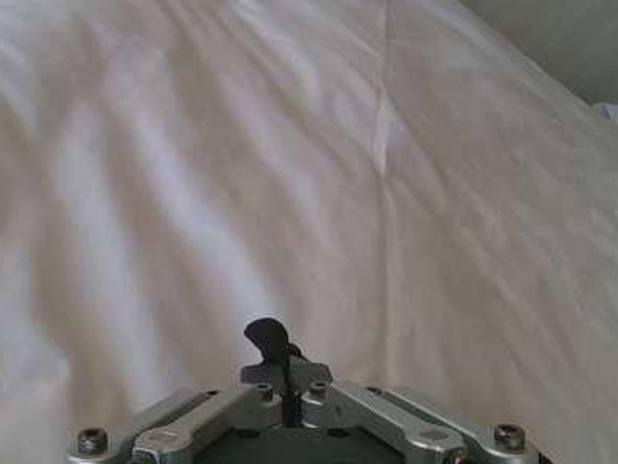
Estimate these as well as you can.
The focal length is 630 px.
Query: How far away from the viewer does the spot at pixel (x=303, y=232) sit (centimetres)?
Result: 36.8 cm.
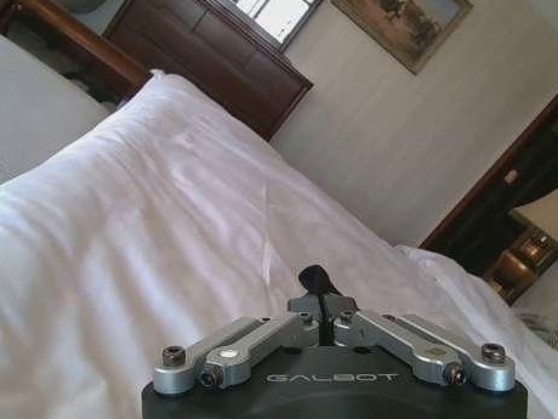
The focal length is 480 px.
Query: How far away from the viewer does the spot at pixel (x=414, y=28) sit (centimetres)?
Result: 328.6 cm.
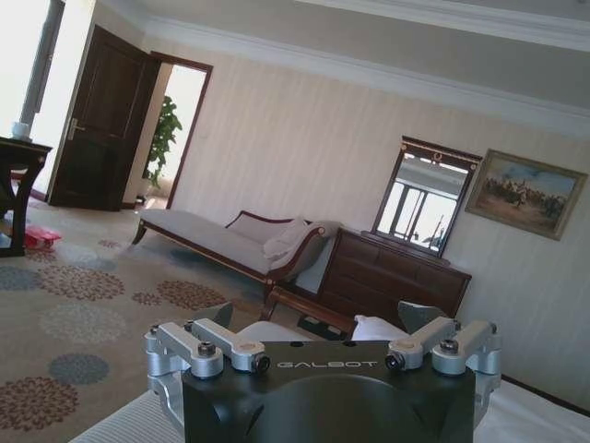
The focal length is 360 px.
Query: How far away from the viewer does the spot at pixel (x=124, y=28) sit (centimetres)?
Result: 416.2 cm.
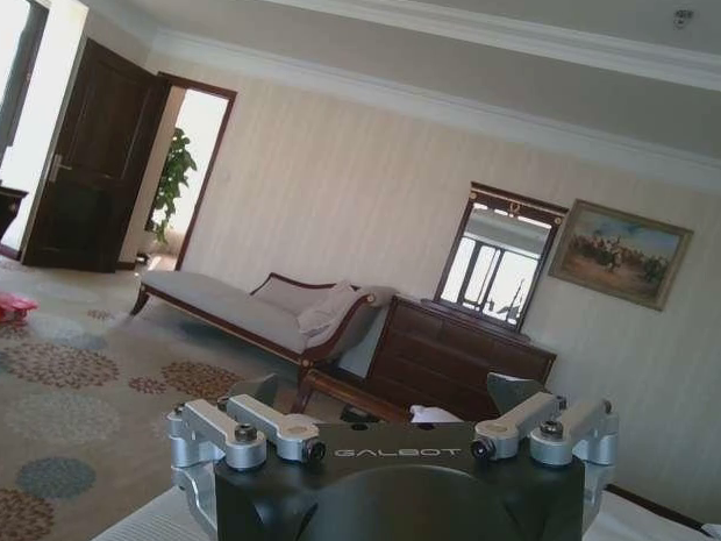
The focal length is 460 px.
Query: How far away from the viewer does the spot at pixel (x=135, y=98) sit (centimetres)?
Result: 429.8 cm.
